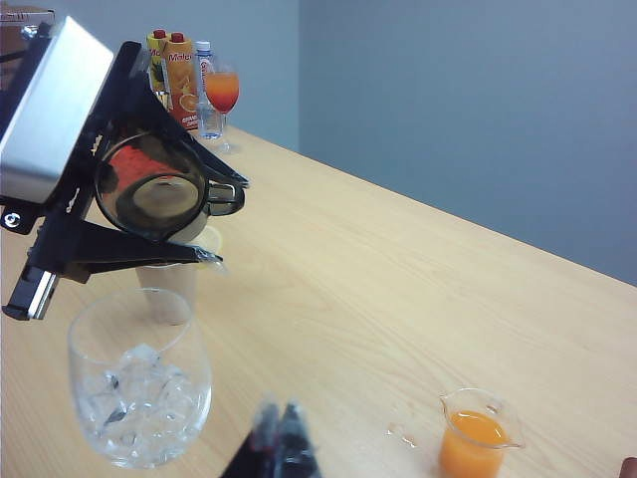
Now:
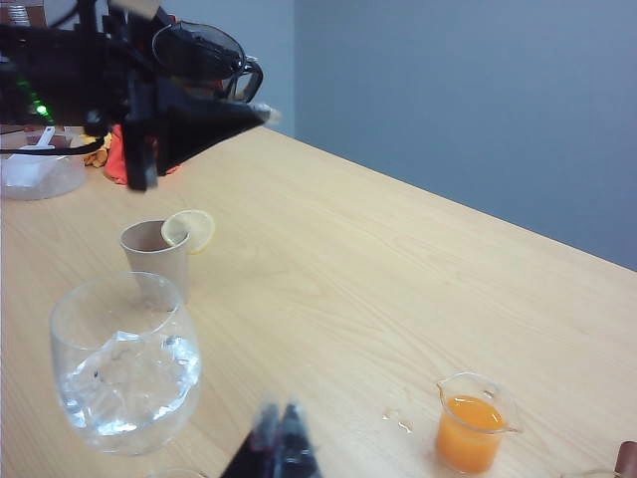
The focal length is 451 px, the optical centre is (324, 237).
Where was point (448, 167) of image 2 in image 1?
[452, 182]
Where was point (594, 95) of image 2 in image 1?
[597, 111]
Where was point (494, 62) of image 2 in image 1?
[497, 79]
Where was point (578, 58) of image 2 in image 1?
[580, 75]
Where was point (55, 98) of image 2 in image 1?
moved
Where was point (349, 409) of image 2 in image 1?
[354, 424]
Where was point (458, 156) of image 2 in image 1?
[462, 171]
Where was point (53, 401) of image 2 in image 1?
[65, 415]
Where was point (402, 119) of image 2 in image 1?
[406, 134]
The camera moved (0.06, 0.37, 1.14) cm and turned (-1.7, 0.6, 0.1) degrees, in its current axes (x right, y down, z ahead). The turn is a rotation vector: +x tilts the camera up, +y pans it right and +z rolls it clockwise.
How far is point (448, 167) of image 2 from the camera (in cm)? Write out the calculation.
Same point in image 1: (452, 182)
Lens distortion: small
With the camera's turn undone = (452, 182) rotated by (1.7, -0.6, -0.1) degrees = (447, 168)
Disparity in x = 447 - 448 = -1 px, too small to triangulate
Depth by eye ≈ 179.6 cm
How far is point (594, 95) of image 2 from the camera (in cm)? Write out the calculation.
Same point in image 1: (597, 111)
Lens distortion: small
With the camera's turn undone = (597, 111) rotated by (1.7, -0.6, -0.1) degrees = (593, 97)
Disparity in y = 97 - 95 = 2 px, too small to triangulate
Depth by eye ≈ 132.0 cm
